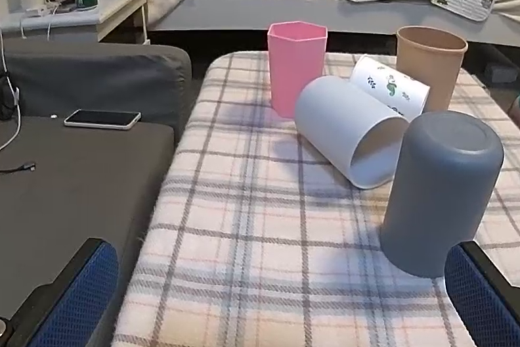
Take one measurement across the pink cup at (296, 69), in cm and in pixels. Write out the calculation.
True size ≈ 5.5 cm
Opposite edges: (270, 69), (322, 69)
Apparent size = 322 - 270 = 52 px
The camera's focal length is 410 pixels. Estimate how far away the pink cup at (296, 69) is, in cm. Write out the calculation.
Distance = focal length × true size / apparent size = 410 × 5.5 / 52 = 43.4 cm
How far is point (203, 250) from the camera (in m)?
0.278
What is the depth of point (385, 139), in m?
0.357
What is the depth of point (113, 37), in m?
1.161
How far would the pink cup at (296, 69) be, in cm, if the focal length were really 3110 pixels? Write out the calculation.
Distance = focal length × true size / apparent size = 3110 × 5.5 / 52 = 328.9 cm
